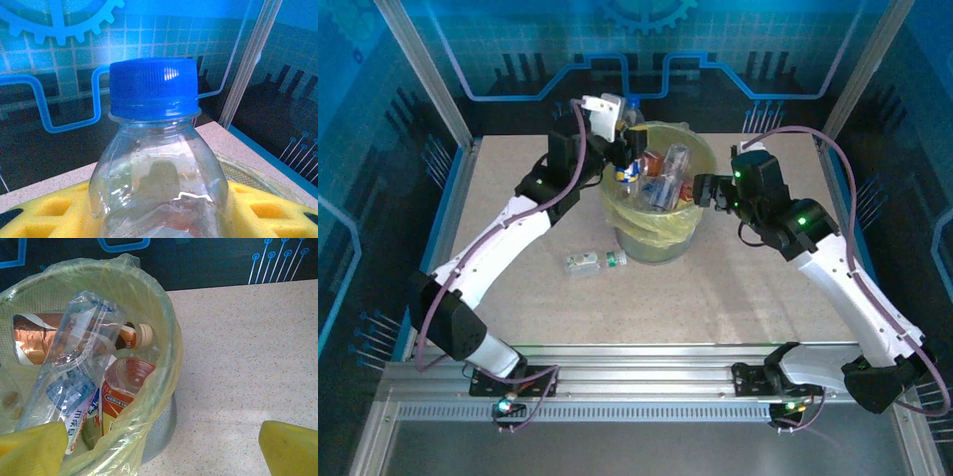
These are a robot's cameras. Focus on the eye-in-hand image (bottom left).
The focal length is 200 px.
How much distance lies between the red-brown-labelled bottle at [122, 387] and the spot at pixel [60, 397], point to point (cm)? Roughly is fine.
roughly 6cm
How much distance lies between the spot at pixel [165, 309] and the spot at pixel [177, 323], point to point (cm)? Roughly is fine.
roughly 2cm
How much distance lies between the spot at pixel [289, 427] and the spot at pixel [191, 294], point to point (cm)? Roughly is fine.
roughly 55cm
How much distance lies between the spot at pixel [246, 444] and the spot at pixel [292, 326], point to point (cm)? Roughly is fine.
roughly 31cm
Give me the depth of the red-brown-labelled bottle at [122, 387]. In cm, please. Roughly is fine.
19cm from the camera.
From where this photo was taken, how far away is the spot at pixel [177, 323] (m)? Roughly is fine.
Maybe 0.18m.
